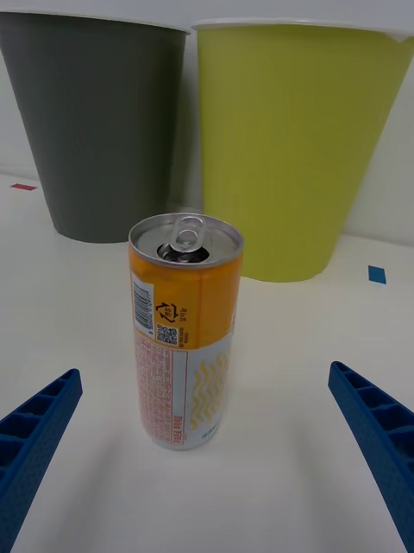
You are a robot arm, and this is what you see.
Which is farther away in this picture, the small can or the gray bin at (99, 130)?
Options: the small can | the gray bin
the gray bin
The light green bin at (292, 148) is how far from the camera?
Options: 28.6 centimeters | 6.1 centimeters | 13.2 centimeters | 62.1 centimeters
28.6 centimeters
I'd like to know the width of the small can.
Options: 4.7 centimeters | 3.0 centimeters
4.7 centimeters
